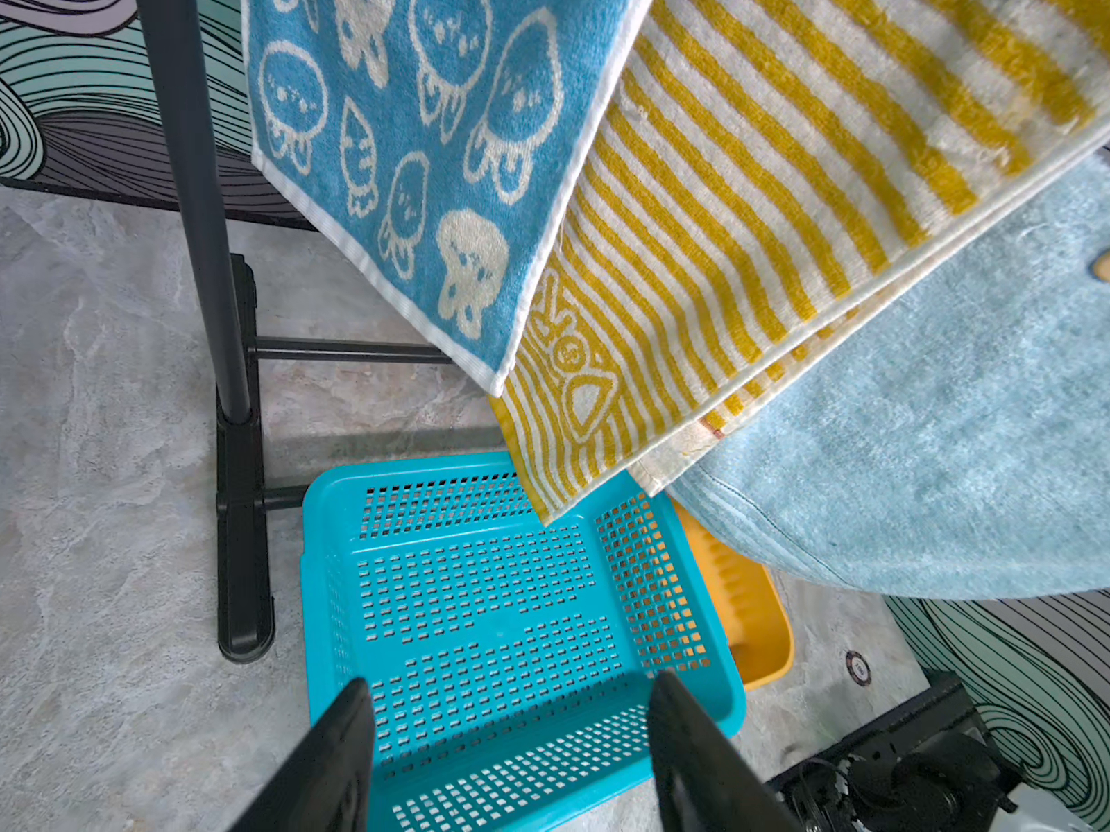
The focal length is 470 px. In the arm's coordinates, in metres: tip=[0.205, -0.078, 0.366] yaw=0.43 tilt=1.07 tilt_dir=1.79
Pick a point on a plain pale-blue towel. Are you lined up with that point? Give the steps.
Plain pale-blue towel: pixel (967, 460)
Going straight down, the gripper lands at: (351, 728)
Gap right in the image ~ 0.239 m
Gap up in the image ~ 0.098 m
Image right, in the arm's axes = (cos(yaw), sin(yaw)) = (cos(0.43), sin(0.43)) = (0.909, 0.417)
Image up, in the arm's axes = (-sin(yaw), cos(yaw)) = (-0.417, 0.909)
Move = gap right * image right + gap up * image up = 0.239 * (0.909, 0.417) + 0.098 * (-0.417, 0.909) = (0.176, 0.189) m
Goal = tip + move = (0.205, -0.078) + (0.176, 0.189) = (0.381, 0.111) m
Length of the move = sqrt(0.176**2 + 0.189**2) = 0.258 m
Lined up (within 0.02 m)? 0.258 >= 0.02, so no
